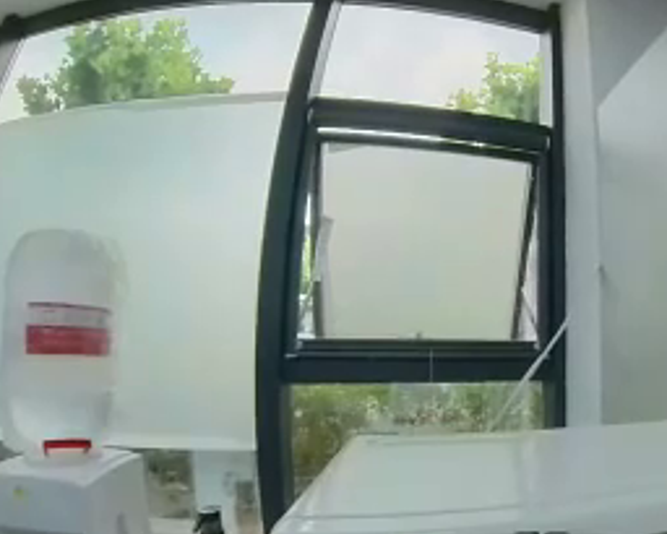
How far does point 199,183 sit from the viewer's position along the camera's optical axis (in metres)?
1.455

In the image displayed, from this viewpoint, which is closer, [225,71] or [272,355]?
[272,355]

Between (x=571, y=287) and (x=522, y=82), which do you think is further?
(x=522, y=82)

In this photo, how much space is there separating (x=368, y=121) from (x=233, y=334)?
2.684 ft

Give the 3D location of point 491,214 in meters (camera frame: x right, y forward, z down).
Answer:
(0.542, 1.359, -0.203)

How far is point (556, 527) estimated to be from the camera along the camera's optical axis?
13.2cm

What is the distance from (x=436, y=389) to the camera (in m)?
1.211

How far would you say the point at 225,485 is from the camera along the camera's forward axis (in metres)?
1.351

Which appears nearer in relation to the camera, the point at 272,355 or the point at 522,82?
the point at 272,355

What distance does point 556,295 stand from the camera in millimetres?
1138

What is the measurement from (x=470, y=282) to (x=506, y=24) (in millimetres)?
1125

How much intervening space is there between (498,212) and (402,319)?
52.1 cm

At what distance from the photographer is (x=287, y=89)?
4.652ft

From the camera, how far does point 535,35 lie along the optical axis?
1471 millimetres

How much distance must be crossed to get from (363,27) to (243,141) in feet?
2.139

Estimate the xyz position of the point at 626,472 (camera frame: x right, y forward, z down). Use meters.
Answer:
(0.172, 0.175, 0.129)

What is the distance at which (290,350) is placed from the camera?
1.237 metres

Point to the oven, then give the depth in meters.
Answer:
[548,470], 0.211 meters
